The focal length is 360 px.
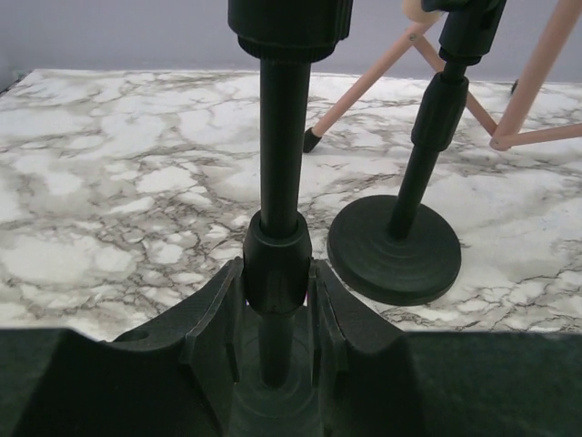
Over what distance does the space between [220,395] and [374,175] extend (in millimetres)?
320

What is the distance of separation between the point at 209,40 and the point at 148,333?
1.790 ft

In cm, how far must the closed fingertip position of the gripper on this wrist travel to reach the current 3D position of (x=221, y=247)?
16.3

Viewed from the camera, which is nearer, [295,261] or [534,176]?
[295,261]

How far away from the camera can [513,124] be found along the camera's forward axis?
13.29 inches

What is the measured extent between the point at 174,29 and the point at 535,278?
0.543 metres

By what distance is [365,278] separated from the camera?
0.882 ft

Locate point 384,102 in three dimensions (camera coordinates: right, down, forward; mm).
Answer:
(122, -163, 482)

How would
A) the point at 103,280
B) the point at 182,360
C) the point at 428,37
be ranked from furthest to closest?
1. the point at 428,37
2. the point at 103,280
3. the point at 182,360

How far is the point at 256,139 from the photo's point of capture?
1.358 ft

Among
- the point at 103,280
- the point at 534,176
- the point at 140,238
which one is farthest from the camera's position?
the point at 534,176

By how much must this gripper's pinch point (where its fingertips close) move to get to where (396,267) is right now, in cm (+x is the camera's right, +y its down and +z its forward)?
(8.5, 1.5, 12.3)

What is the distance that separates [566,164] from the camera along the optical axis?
39.5 cm

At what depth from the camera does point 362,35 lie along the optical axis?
1.679 feet

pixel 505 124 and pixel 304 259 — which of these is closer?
pixel 304 259

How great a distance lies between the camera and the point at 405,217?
27.0cm

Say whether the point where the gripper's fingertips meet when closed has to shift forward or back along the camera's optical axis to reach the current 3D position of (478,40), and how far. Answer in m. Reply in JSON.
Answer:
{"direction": "forward", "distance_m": 0.022}

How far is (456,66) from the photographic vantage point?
18.3 cm

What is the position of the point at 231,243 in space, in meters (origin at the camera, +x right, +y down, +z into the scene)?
(-0.054, 0.018, 0.306)

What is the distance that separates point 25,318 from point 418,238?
303mm

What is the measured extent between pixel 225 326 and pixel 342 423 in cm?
3.9

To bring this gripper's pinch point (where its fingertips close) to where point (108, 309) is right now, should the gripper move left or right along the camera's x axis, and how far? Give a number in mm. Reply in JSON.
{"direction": "left", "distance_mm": 130}

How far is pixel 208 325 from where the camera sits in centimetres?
7.9

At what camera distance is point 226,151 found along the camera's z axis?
0.397 m

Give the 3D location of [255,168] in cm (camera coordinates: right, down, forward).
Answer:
(-4.1, -5.7, 37.6)

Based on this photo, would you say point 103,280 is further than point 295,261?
Yes

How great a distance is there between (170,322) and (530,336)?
7.0 centimetres
